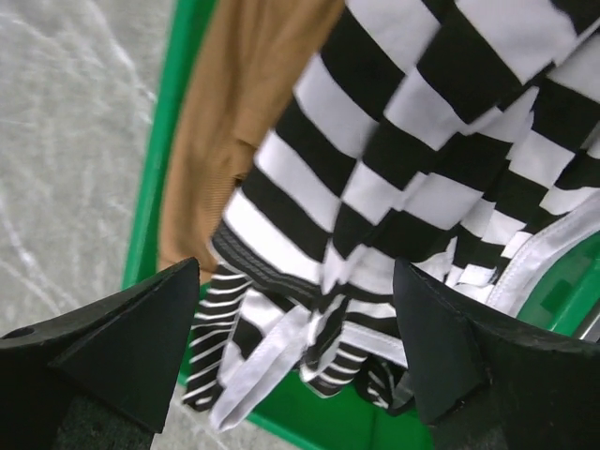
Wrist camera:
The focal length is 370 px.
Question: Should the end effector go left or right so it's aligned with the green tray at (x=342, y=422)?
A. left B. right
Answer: B

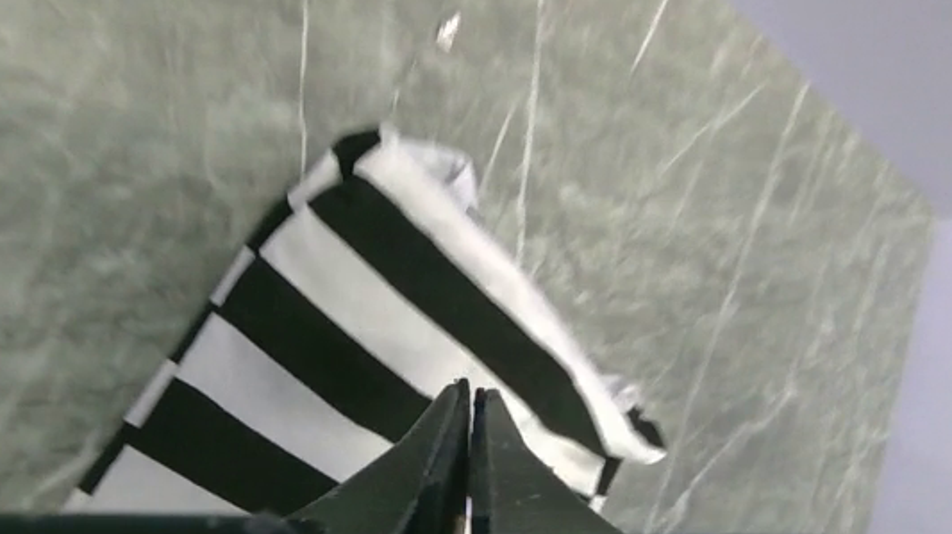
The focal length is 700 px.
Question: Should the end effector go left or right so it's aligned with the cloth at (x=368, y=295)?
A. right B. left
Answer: B

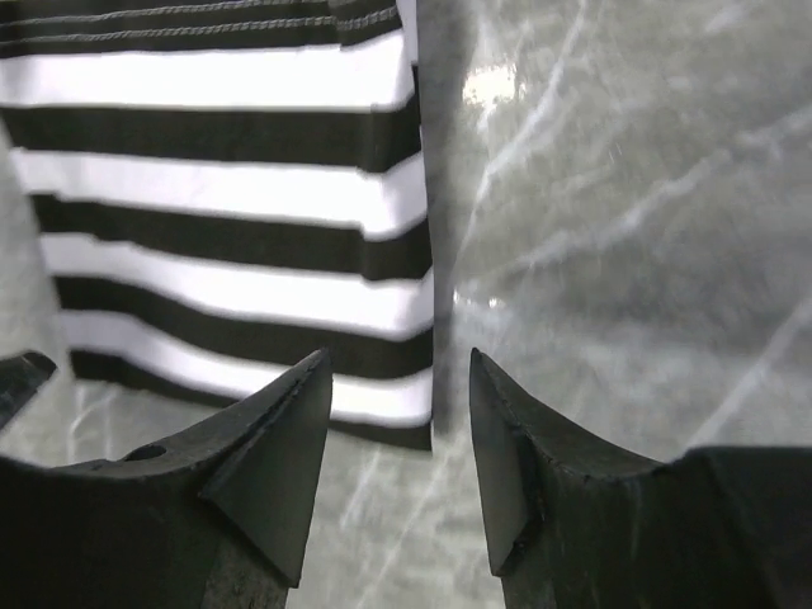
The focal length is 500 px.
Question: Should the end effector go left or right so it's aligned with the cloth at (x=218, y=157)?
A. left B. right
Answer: A

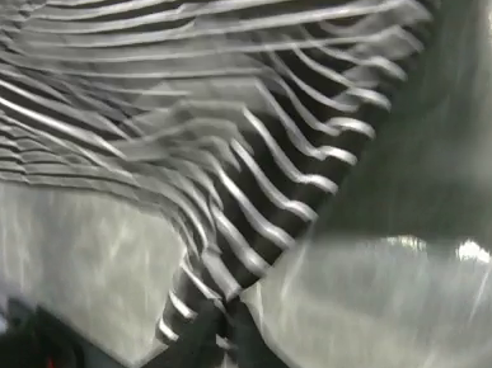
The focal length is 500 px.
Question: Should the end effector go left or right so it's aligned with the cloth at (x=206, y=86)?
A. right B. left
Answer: B

